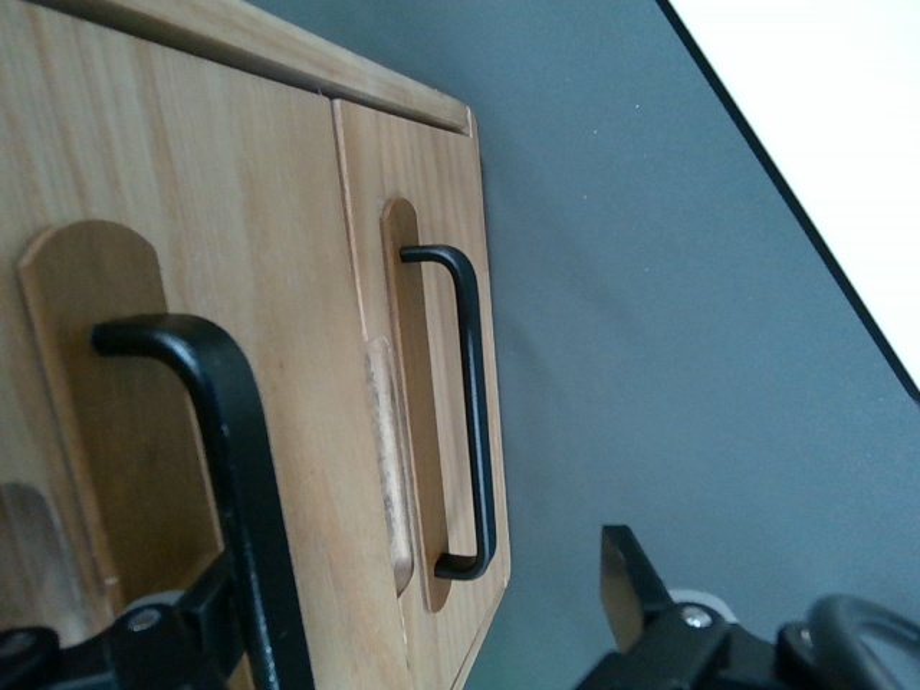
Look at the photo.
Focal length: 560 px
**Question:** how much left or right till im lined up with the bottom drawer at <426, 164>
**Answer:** Left: 1.2 cm

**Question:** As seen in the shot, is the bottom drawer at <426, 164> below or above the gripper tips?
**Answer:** Above

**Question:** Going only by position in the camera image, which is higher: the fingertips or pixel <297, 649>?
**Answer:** The fingertips

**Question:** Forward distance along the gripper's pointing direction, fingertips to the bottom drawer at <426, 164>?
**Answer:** ~14.6 cm

